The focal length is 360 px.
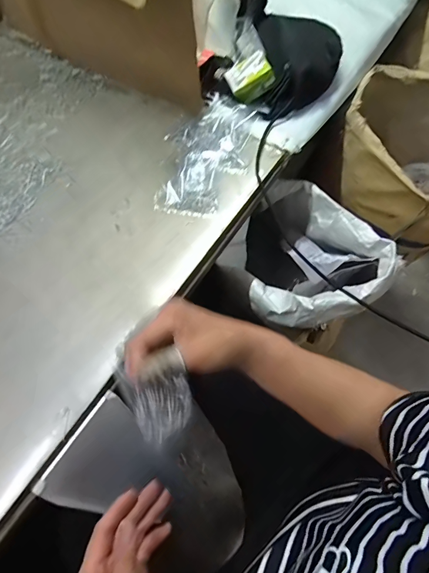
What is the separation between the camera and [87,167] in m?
0.571

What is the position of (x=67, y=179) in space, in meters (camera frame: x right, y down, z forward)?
(-0.228, -0.167, 0.556)

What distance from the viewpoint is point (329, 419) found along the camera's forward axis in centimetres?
39.0

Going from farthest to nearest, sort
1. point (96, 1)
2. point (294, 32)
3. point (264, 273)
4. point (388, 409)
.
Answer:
point (264, 273) > point (294, 32) > point (96, 1) > point (388, 409)

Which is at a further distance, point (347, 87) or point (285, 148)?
point (347, 87)

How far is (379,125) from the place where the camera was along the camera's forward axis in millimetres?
931

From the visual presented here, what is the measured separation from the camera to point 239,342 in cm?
35.2

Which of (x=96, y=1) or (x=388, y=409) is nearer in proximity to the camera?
(x=388, y=409)

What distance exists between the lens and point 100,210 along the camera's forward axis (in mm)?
527

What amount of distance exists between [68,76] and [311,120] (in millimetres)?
469

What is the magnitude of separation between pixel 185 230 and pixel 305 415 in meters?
0.291

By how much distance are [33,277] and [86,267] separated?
6.8 centimetres

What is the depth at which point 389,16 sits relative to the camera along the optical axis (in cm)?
82.7

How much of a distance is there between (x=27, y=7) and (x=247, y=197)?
59.2cm

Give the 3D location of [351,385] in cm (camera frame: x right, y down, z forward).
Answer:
(14.5, 10.5, 37.8)

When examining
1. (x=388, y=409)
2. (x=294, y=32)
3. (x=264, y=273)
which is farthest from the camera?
(x=264, y=273)

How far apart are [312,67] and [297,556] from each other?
2.278ft

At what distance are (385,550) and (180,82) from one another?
633 millimetres

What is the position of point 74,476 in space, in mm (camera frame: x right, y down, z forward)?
(-179, 242, 455)

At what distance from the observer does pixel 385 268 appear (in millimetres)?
596

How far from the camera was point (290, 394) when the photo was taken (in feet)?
1.260

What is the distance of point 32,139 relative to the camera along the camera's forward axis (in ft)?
1.960

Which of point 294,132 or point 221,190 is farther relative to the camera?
point 294,132
